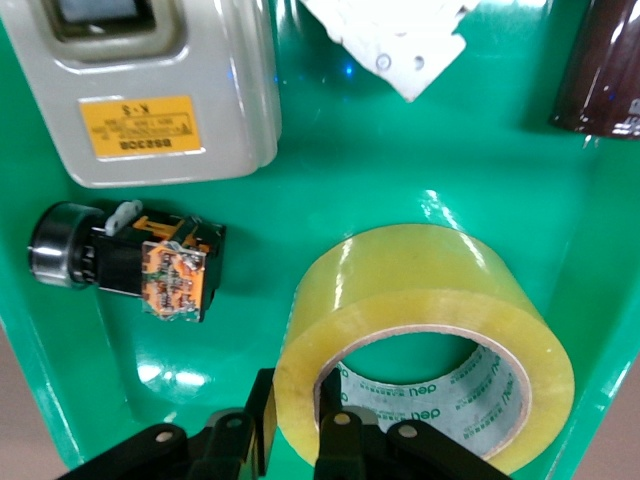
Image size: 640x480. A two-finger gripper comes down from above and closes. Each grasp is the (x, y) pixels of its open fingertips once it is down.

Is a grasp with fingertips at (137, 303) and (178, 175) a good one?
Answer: Yes

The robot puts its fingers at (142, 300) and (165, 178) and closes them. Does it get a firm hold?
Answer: Yes

